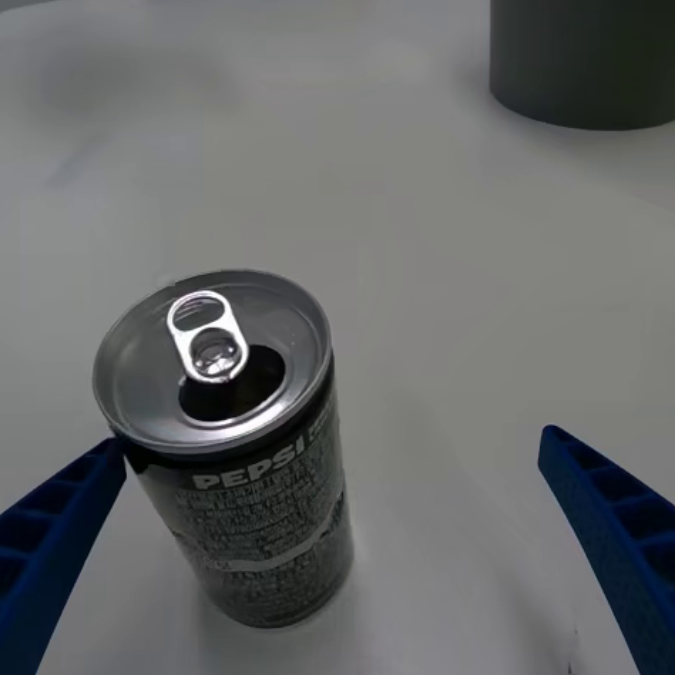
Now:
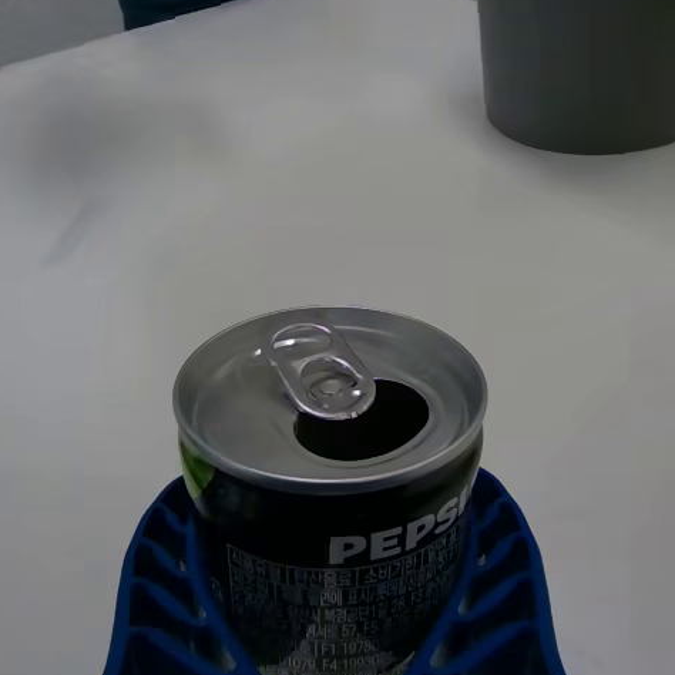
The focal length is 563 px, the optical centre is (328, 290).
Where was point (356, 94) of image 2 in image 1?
[366, 61]
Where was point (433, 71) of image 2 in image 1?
[443, 47]
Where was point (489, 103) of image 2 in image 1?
[497, 75]
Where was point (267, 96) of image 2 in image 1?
[277, 55]
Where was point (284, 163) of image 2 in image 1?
[292, 116]
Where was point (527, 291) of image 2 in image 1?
[524, 244]
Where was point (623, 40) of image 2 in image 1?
[634, 17]
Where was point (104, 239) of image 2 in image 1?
[108, 171]
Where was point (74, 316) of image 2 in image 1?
[75, 237]
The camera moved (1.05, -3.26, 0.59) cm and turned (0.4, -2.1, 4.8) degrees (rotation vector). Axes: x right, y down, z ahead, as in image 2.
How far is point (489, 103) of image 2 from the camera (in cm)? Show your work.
In image 1: (497, 75)
Lens distortion: small
With the camera's turn undone = (497, 75) rotated by (-0.4, 2.1, -4.8) degrees = (501, 63)
Shift in y = 63 - 103 = -40 px
Pixels from centre = 63 - 290 = -227 px
Depth = (focal length × move down - pixels from centre × move ahead) / shift = (563 × (-3.26) - (-227) × 0.59) / (-40) = (-1835.38 - (-133.93)) / (-40) = -1701.45 / (-40) = 42.5 cm
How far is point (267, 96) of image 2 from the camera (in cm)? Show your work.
In image 1: (277, 55)
Lens distortion: small
With the camera's turn undone = (277, 55) rotated by (-0.4, 2.1, -4.8) degrees = (279, 65)
Shift in y = 65 - 96 = -31 px
Pixels from centre = 65 - 290 = -225 px
Depth = (focal length × move down - pixels from centre × move ahead) / shift = (563 × (-3.26) - (-225) × 0.59) / (-31) = (-1835.38 - (-132.75)) / (-31) = -1702.63 / (-31) = 54.9 cm
